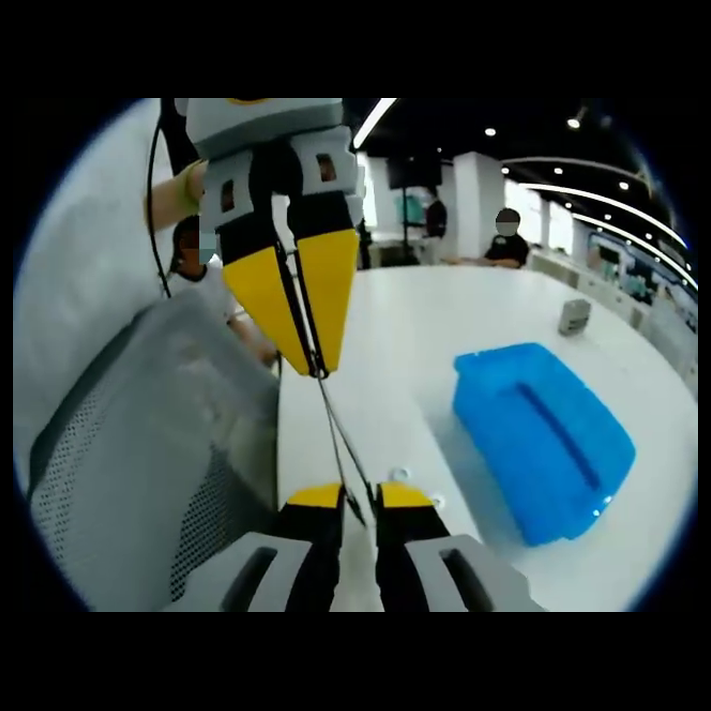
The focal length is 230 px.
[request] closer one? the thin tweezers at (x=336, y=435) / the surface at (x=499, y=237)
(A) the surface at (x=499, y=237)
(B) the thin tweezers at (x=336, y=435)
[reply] B
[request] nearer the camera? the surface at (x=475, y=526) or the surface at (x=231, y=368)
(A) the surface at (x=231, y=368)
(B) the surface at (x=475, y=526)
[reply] B
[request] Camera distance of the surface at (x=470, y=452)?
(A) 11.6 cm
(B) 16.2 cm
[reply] B
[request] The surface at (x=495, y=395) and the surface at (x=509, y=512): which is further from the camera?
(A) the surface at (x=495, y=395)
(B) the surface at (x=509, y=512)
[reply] A
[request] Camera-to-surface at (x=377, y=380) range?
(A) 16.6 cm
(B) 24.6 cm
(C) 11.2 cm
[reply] B
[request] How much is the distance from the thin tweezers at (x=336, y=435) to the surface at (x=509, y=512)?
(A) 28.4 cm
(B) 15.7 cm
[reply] B
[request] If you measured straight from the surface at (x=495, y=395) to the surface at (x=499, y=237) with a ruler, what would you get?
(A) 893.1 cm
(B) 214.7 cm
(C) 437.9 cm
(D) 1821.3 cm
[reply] B
